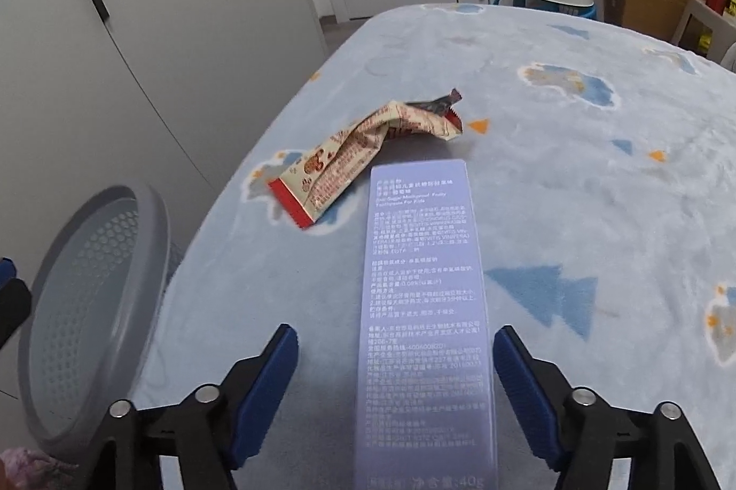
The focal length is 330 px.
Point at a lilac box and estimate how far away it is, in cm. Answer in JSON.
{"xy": [427, 433], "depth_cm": 10.1}
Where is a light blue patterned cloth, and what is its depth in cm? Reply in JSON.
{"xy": [649, 221], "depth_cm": 14.5}
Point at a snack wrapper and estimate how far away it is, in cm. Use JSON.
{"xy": [322, 172], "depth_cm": 17.9}
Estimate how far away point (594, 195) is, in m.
0.16
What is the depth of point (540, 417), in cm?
7.0
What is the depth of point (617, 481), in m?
0.09
